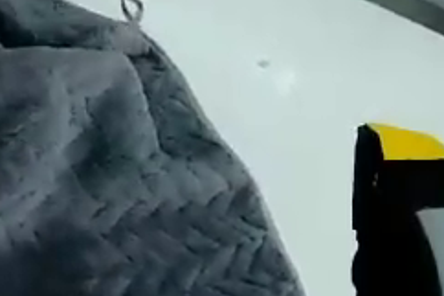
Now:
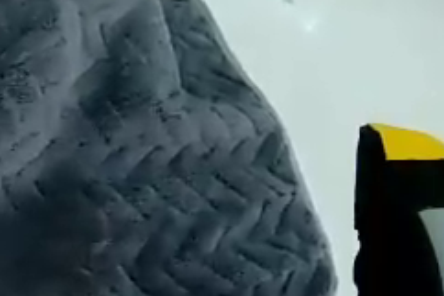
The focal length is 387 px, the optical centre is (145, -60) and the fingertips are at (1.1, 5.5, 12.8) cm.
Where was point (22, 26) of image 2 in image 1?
[17, 102]
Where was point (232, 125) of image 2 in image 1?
[206, 182]
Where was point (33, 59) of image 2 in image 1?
[28, 130]
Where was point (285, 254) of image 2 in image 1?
[257, 289]
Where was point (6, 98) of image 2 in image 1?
[5, 162]
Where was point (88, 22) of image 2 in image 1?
[75, 97]
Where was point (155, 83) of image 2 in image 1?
[135, 147]
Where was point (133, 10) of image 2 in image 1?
[114, 85]
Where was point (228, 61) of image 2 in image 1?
[203, 125]
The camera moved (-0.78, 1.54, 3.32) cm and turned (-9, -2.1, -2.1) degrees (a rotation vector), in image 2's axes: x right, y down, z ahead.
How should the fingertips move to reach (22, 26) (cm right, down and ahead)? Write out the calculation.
Match in image 1: (17, 102)
Lens distortion: too large to triangulate
Estimated depth ≈ 17.9 cm
Right of the camera ≈ -6.0 cm
Down from the camera ≈ 4.2 cm
From the fingertips = (right, down, depth) - fingertips = (-6.0, 4.2, 17.9) - (1.1, 5.5, 12.8) = (-7.1, -1.3, 5.1) cm
Between the fingers? no
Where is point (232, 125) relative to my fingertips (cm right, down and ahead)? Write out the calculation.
Match in image 1: (206, 182)
Lens distortion: large, but it has little effect on this depth
With the camera's turn undone = (206, 182) rotated by (9, 2.1, 2.1) degrees = (208, 108)
Shift in x = 208 - 232 = -24 px
Pixels from centre = 208 - 145 = 63 px
Depth = (focal length × move right - pixels from centre × move ahead) / shift = (387 × (-0.78) - 63 × 3.32) / (-24) = (-301.86 - 209.16) / (-24) = -511.02 / (-24) = 21.3 cm
Right of the camera ≈ 5.3 cm
Down from the camera ≈ 11.3 cm
From the fingertips = (right, down, depth) - fingertips = (5.3, 11.3, 21.3) - (1.1, 5.5, 12.8) = (4.2, 5.8, 8.5) cm
Between the fingers? no
